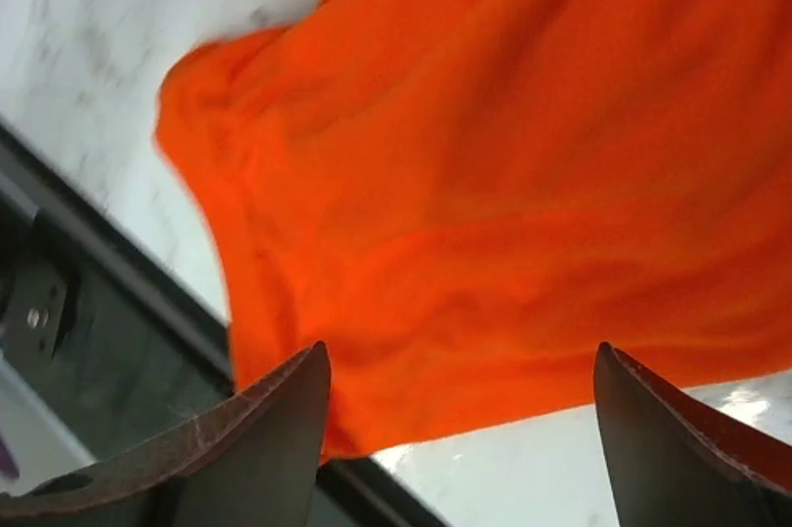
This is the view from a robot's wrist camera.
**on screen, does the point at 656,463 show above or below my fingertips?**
below

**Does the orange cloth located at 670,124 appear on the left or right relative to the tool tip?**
right

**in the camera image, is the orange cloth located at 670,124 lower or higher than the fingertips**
higher

